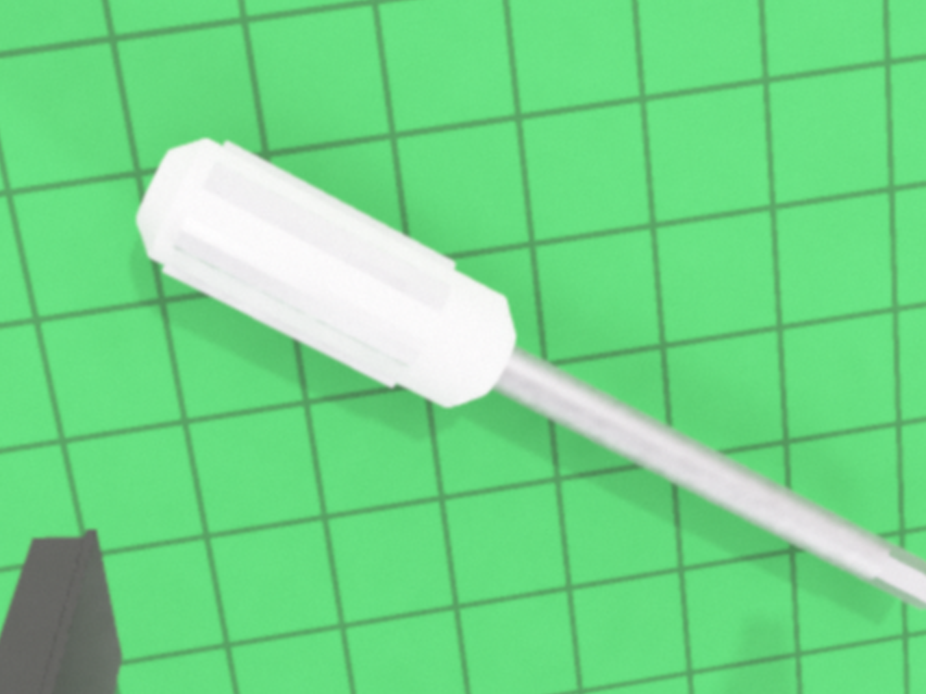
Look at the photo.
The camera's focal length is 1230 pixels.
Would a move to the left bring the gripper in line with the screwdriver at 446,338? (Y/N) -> Y
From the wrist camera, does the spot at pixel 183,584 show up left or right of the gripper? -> I'd say left.
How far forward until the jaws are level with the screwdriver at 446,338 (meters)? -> The screwdriver at 446,338: 0.028 meters.
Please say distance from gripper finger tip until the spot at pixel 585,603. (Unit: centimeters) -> Around 4.4 centimeters to the spot at pixel 585,603.
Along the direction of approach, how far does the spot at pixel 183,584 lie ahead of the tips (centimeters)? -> Around 2.8 centimeters forward.
